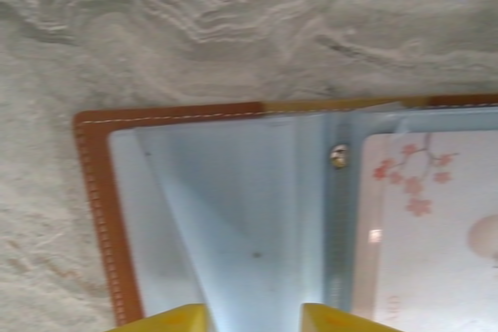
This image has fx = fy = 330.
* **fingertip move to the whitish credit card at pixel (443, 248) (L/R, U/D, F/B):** 5.2 centimetres right; 2.1 centimetres up; 0.6 centimetres forward.
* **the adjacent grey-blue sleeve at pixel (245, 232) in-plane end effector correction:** 0.3 centimetres left; 1.7 centimetres up.
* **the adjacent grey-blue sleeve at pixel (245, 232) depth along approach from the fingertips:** 2.1 centimetres.
